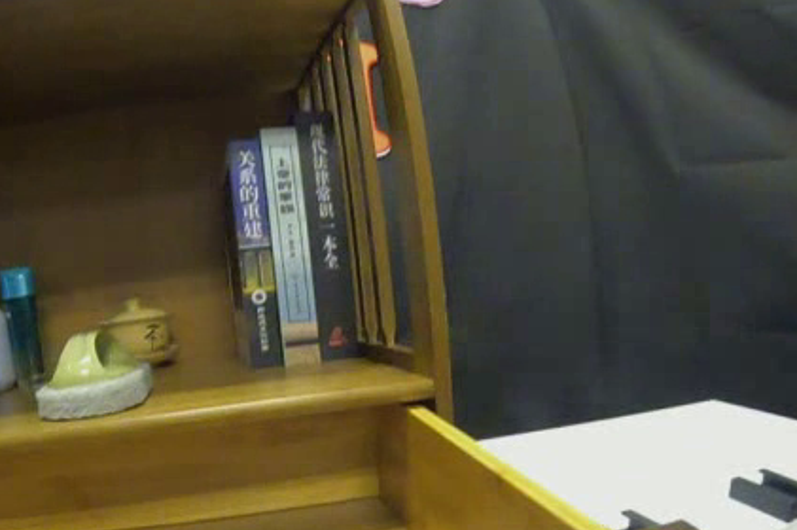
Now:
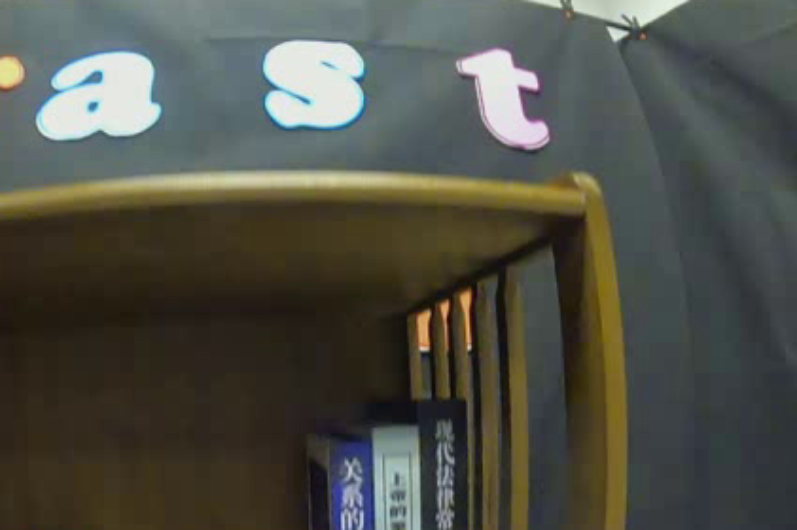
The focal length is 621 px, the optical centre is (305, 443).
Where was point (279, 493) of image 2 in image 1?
[199, 230]
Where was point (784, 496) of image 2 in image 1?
[684, 291]
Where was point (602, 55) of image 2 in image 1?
out of view
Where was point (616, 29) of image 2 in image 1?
out of view
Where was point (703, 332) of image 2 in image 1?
[594, 154]
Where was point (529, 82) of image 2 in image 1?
out of view
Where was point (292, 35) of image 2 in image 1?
out of view
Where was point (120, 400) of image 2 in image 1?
[66, 171]
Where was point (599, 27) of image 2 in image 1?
out of view
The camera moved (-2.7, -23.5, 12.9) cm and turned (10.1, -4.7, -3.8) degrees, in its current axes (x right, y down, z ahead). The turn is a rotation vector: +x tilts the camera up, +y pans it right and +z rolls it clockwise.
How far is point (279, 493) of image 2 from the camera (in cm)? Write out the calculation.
Match in image 1: (199, 230)
Lens distortion: too large to triangulate
Depth by eye ~ 64.9 cm
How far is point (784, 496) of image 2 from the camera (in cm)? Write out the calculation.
Match in image 1: (684, 291)
Lens distortion: too large to triangulate
Depth by eye ~ 92.9 cm
